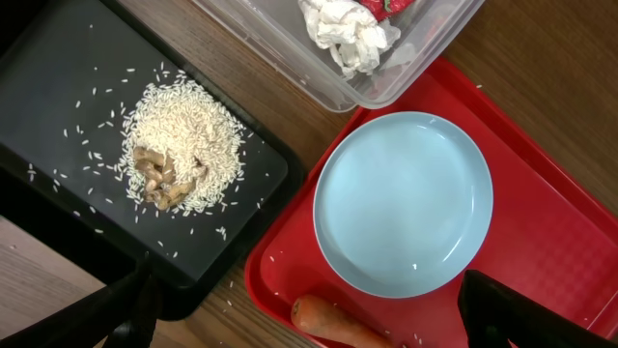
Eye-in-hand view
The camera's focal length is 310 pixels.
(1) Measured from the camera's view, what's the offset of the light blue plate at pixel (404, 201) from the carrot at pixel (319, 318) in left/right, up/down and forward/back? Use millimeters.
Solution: Right 89 millimetres; up 108 millimetres; forward 30 millimetres
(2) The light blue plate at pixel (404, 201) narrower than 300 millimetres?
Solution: Yes
